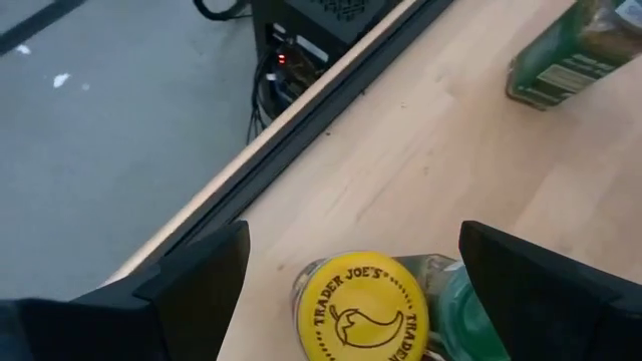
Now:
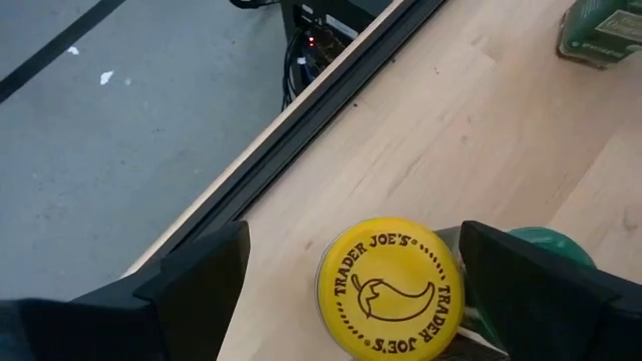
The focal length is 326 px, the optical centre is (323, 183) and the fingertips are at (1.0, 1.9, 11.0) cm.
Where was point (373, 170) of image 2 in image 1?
[345, 196]
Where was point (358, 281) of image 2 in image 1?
[336, 311]
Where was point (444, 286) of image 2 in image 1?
[412, 314]
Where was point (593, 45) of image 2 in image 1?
[535, 90]
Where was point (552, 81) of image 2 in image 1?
[501, 119]
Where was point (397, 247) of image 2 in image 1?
[370, 279]
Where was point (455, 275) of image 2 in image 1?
[421, 304]
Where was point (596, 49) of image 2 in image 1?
[537, 94]
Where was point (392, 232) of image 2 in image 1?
[366, 265]
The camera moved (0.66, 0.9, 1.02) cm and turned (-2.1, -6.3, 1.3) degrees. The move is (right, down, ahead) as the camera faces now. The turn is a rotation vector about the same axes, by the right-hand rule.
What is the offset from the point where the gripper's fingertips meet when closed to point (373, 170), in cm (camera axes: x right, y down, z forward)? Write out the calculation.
Match in image 1: (345, 196)
Lens distortion: small
With the camera's turn undone = (345, 196) rotated by (2.1, 6.3, -1.3) degrees = (382, 183)
Parallax in y = 183 − 170 = 13 px
Pixels from centre = 183 − 183 = 0 px
Depth = (focal length × move down − pixels from centre × move ahead) ÷ parallax = (326 × 0.9 − 0 × 1.02) ÷ 13 = (293.4 − 0) ÷ 13 = 293.4 ÷ 13 = 22.6 cm
Right of the camera = (x − centre x) × depth ÷ focal length = (373 − 323) × 22.6 ÷ 326 = 3.5 cm
Down from the camera = (y − centre y) × depth ÷ focal length = (170 − 183) × 22.6 ÷ 326 = -0.9 cm
From the fingertips = (right, down, depth) − fingertips = (3.5, -0.9, 22.6) − (1.0, 1.9, 11.0) = (2.5, -2.8, 11.6) cm
Between the fingers? no
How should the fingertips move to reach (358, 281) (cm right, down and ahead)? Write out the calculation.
Match in image 1: (336, 311)
Lens distortion: small
With the camera's turn undone = (336, 311) rotated by (2.1, 6.3, -1.3) degrees = (375, 298)
Parallax in x = 375 − 358 = 17 px
Pixels from centre = 375 − 323 = 52 px
Depth = (focal length × move right − pixels from centre × move ahead) ÷ parallax = (326 × 0.66 − 52 × 1.02) ÷ 17 = (215.16 − 53.04) ÷ 17 = 162.12 ÷ 17 = 9.5 cm
Right of the camera = (x − centre x) × depth ÷ focal length = (358 − 323) × 9.5 ÷ 326 = 1.0 cm
Down from the camera = (y − centre y) × depth ÷ focal length = (281 − 183) × 9.5 ÷ 326 = 2.9 cm
From the fingertips = (right, down, depth) − fingertips = (1.0, 2.9, 9.5) − (1.0, 1.9, 11.0) = (0.0, 1.0, -1.5) cm
Between the fingers? yes
